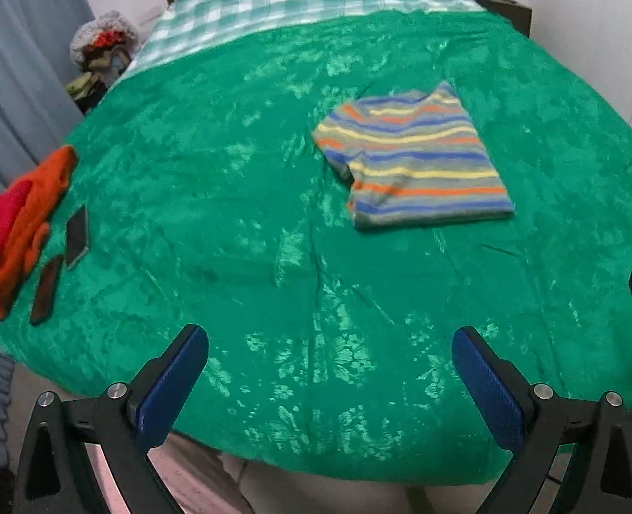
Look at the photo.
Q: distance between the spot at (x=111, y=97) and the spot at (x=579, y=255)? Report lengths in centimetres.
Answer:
156.1 centimeters.
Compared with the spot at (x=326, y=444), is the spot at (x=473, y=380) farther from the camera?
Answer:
No.
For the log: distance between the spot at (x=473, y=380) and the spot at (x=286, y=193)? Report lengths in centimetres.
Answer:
31.8 centimeters.
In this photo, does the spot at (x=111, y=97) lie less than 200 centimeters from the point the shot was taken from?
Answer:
Yes.
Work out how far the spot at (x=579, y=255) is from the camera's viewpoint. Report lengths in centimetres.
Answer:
23.5 centimeters.
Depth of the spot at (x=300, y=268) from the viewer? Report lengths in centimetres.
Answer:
30.5 centimeters.
